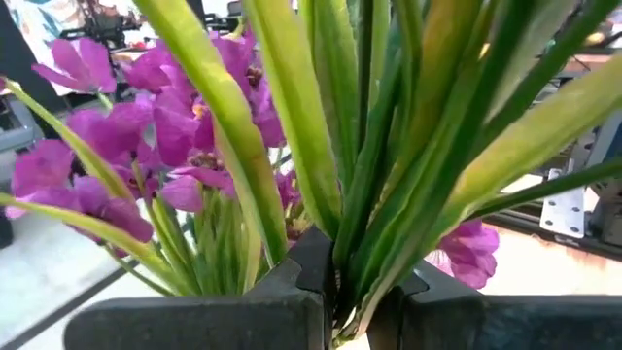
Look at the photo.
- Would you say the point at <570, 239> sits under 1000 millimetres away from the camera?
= Yes
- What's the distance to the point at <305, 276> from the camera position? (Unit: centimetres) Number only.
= 6.5
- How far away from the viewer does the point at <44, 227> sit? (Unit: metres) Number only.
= 2.031
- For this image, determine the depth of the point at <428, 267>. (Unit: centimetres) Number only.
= 6.9
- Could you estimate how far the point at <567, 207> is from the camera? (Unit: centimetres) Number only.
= 48.1
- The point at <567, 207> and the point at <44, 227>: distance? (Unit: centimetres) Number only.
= 266.8
